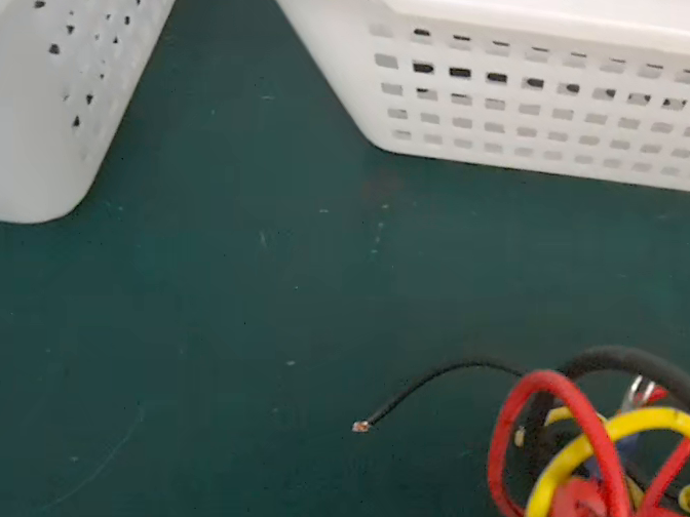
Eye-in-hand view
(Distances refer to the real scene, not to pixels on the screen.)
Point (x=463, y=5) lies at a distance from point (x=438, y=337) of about 0.11m.
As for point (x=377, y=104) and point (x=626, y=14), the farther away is point (x=377, y=104).
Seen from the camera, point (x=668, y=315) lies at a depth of 0.22m.
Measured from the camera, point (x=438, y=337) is 0.23m away.
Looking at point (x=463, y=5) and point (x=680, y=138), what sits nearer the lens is point (x=463, y=5).
